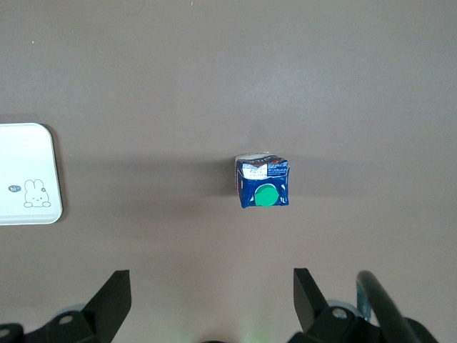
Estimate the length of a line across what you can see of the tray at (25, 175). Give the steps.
Real span ≈ 22.6 cm
Opposite edges: (31, 123), (31, 224)
Span in pixels = 224 - 123 = 101 px
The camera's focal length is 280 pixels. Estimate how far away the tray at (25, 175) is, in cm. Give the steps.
Distance = focal length · real span / span in pixels = 280 · 22.6 / 101 = 62.7 cm
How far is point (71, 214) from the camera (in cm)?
61.6
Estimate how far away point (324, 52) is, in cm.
54.1
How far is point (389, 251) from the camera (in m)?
0.619
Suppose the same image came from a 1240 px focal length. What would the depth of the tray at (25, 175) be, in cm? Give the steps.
Distance = focal length · real span / span in pixels = 1240 · 22.6 / 101 = 277.5 cm
